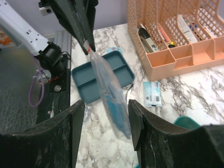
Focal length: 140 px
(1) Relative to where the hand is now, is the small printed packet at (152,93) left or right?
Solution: Right.
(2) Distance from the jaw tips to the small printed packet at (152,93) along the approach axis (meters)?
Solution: Approx. 0.206 m.
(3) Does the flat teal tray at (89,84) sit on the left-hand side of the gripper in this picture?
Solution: Yes.
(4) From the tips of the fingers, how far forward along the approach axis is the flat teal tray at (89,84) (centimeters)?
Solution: Approx. 26.7 cm.
